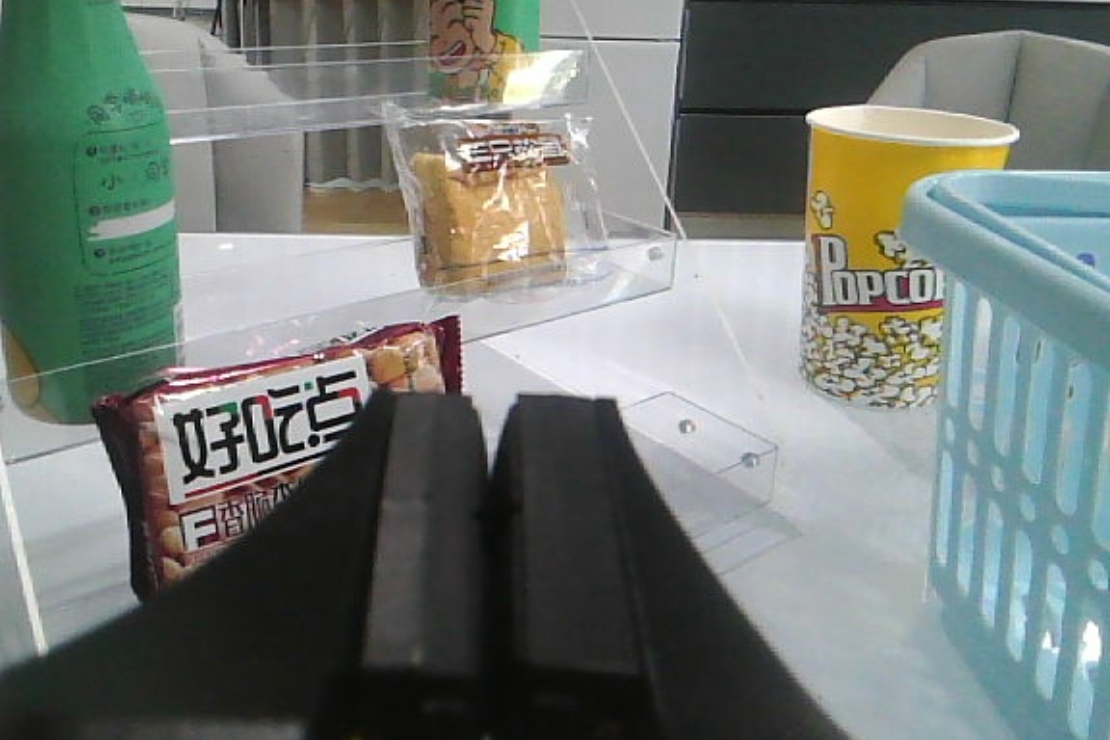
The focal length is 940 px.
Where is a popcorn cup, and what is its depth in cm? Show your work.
Pixel: (879, 253)
Edges: (891, 408), (913, 108)
Span in pixels = sqrt((913 - 891)**2 + (408 - 108)**2) = 301 px
Actual span ~ 20.1 cm
Depth = focal length * actual span / span in pixels = 940 * 20.1 / 301 = 62.8 cm
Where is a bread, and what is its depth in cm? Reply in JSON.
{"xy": [490, 203], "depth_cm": 46.5}
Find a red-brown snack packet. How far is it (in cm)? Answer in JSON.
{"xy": [264, 444], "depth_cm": 34.1}
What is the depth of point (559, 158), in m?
0.491
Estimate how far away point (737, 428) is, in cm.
57.8
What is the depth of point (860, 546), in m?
0.466
